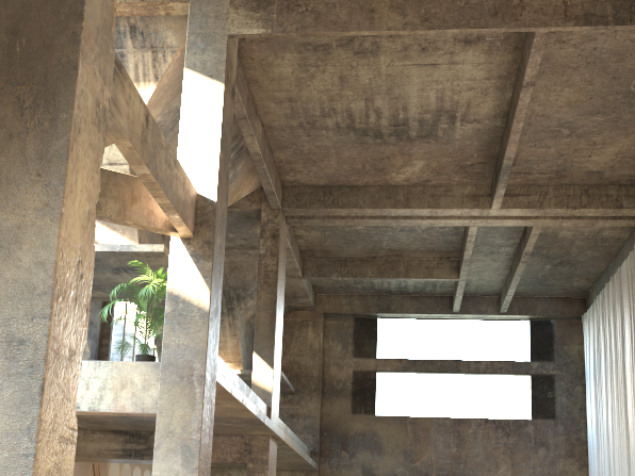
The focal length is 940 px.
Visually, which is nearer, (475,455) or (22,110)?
(22,110)

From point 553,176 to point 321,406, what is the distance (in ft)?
39.2

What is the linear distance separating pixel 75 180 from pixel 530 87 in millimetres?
10640

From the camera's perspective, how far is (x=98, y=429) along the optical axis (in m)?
19.4

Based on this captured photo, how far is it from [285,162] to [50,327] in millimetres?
14410

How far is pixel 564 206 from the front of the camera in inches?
791

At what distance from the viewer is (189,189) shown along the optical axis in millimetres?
12492

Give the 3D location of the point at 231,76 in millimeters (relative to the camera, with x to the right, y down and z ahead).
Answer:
(-1270, -2376, 14001)

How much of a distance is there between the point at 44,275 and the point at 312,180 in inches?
597

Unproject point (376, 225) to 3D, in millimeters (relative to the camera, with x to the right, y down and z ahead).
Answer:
(1342, -278, 21456)

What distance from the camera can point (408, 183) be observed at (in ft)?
67.1

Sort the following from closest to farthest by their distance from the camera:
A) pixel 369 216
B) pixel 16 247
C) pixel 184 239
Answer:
1. pixel 16 247
2. pixel 184 239
3. pixel 369 216

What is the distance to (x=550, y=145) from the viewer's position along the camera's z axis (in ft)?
60.2

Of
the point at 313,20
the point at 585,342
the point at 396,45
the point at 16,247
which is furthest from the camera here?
the point at 585,342

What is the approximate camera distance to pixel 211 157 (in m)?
13.2

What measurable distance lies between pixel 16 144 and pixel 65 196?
1.57ft

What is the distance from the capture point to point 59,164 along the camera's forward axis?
567 cm

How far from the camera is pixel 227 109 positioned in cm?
1367

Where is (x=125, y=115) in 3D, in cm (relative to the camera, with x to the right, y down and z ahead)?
(-198, -125, 971)

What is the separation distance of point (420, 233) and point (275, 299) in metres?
5.18

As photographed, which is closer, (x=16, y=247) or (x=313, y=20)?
(x=16, y=247)

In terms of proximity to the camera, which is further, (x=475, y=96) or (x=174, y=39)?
(x=475, y=96)

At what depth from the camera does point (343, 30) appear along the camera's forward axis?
44.6ft
